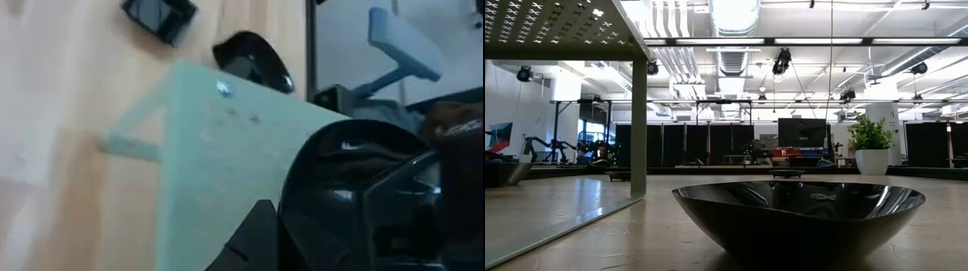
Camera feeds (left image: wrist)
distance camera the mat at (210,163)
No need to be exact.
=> 7 inches.
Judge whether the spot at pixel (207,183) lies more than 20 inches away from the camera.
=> Nope.
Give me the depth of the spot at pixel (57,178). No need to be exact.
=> 11 inches.
